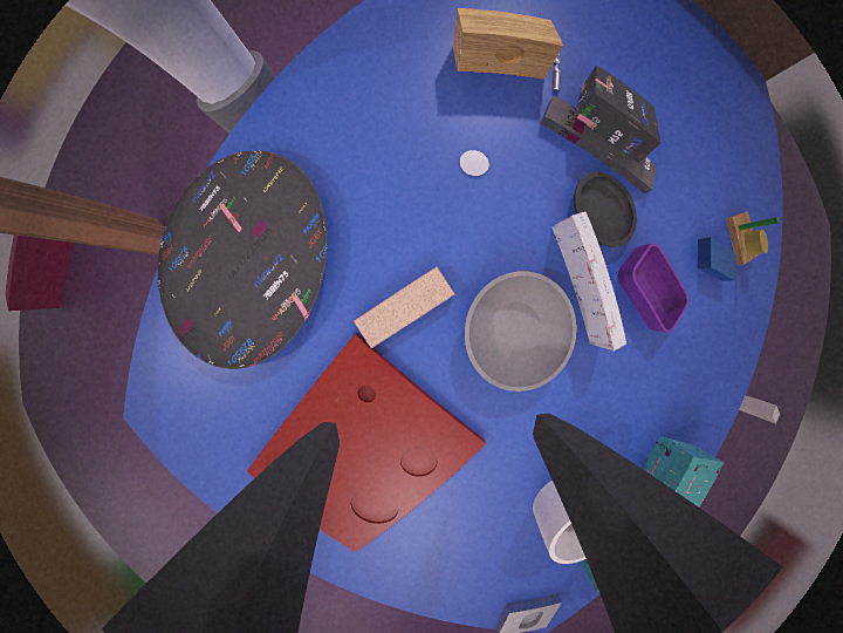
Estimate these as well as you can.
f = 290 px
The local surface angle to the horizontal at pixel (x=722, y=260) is 0°.
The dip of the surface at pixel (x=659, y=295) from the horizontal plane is 0°.
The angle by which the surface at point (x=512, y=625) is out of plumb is 90°.
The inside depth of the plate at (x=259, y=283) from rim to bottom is 0.4in.
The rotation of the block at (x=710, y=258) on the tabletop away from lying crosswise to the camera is 10°.
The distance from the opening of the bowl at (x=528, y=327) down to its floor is 0.8in.
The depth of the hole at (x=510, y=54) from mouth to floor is 0.3in.
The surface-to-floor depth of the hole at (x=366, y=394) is 0.2in.
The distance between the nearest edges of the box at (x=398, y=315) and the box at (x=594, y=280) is 3.9in.
